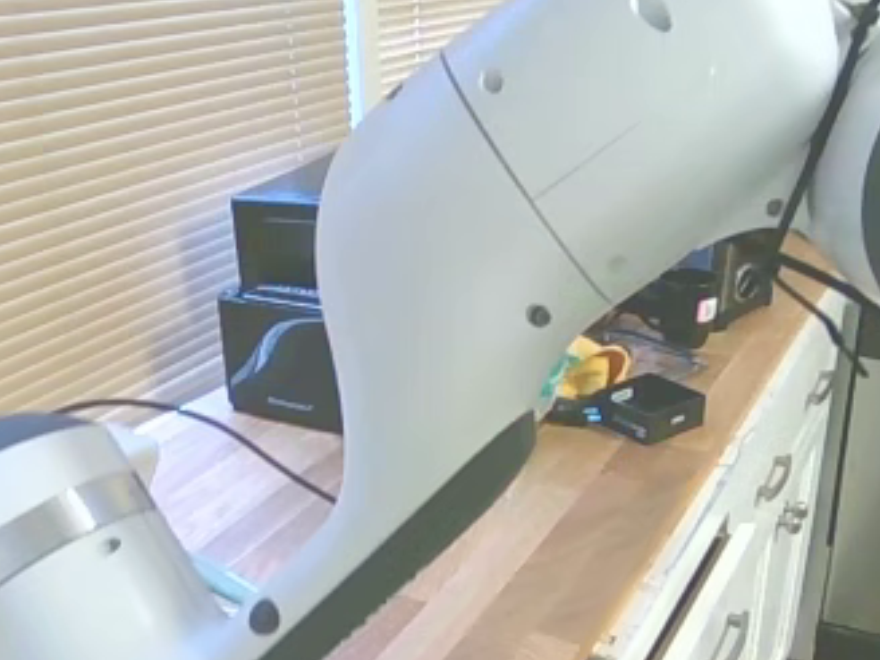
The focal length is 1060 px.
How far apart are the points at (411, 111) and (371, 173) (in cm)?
2.3
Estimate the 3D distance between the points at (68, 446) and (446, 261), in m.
0.192
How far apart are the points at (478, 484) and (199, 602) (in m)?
0.147
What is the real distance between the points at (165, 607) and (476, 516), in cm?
14.1
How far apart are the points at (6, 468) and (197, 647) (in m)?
0.105
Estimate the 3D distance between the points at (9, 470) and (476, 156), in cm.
22.8
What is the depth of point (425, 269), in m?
0.337
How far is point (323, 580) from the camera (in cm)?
38.9
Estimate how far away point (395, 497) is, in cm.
37.0
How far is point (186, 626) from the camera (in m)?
0.435
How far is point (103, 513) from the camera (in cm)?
43.5
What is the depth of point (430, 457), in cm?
36.2
